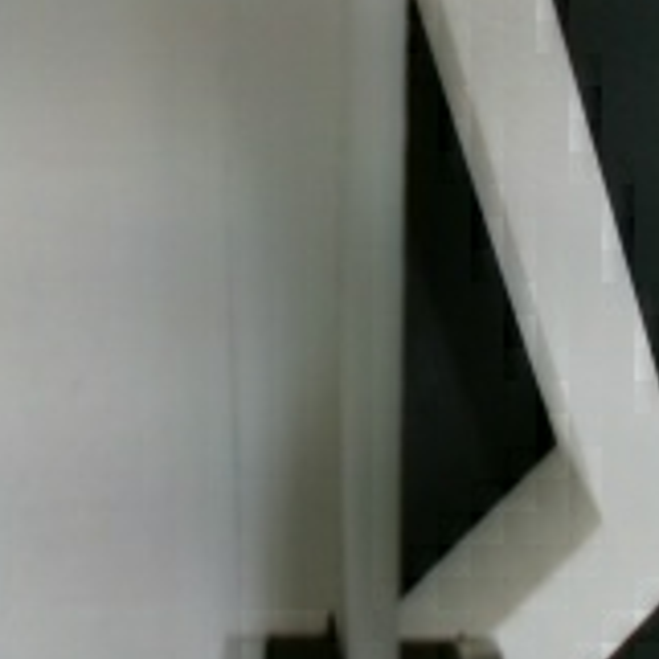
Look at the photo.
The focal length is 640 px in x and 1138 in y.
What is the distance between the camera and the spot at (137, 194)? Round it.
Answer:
13 cm or so.
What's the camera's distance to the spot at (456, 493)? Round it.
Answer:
Depth: 19 cm.
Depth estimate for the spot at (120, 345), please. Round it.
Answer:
Somewhere near 13 cm.
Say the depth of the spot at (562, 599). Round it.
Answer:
Looks like 16 cm.
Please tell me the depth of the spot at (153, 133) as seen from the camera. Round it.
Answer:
Around 13 cm.
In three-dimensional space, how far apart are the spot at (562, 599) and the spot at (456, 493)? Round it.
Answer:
Best guess: 3 cm.
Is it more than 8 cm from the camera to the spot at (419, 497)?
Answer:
Yes
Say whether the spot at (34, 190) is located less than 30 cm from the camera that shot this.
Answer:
Yes
